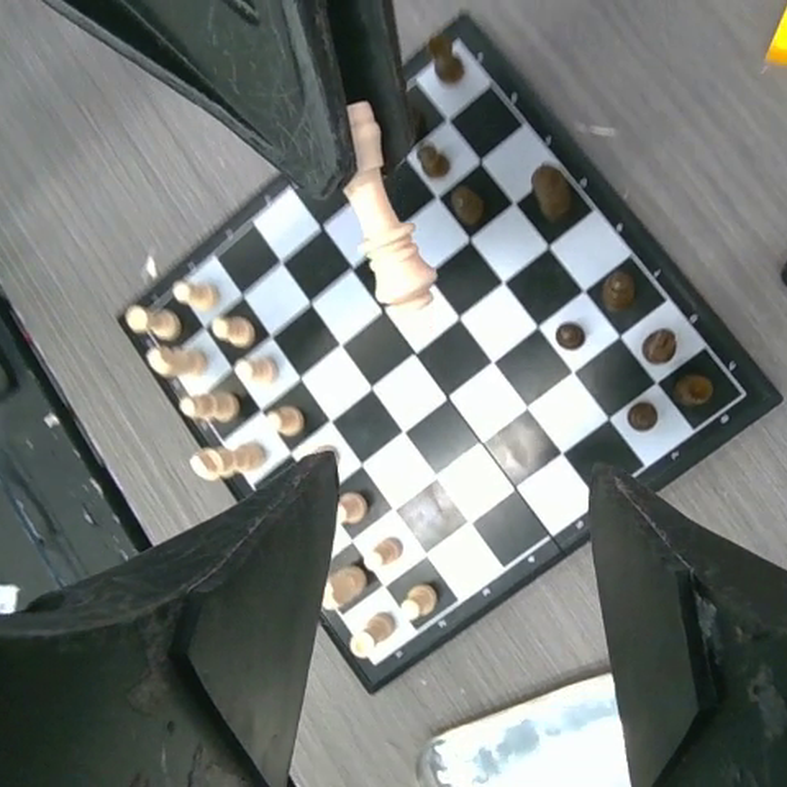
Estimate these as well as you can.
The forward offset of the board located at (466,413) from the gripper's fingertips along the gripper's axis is 16.4 cm.
